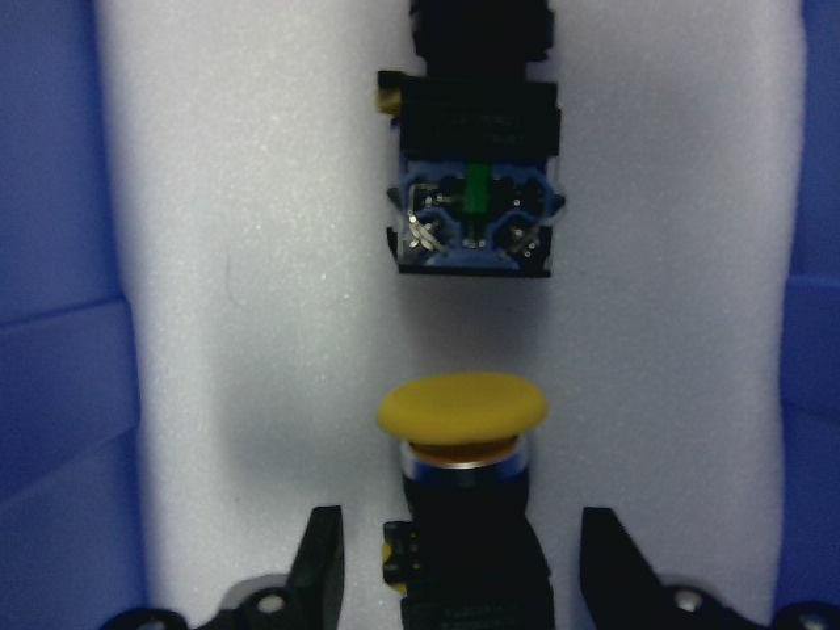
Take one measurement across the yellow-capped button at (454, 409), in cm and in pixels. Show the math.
Real size ≈ 4.2 cm
Edge pixels: (378, 409), (546, 409)
Size in the image = 546 - 378 = 168 px
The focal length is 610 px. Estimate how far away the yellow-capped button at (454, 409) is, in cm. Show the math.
Distance = focal length * real size / size in the image = 610 * 4.2 / 168 = 15.2 cm
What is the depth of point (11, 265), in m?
0.115
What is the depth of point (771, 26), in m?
0.150
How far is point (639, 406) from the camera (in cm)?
16.3
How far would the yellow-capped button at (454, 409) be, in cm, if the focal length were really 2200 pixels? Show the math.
Distance = focal length * real size / size in the image = 2200 * 4.2 / 168 = 55.0 cm
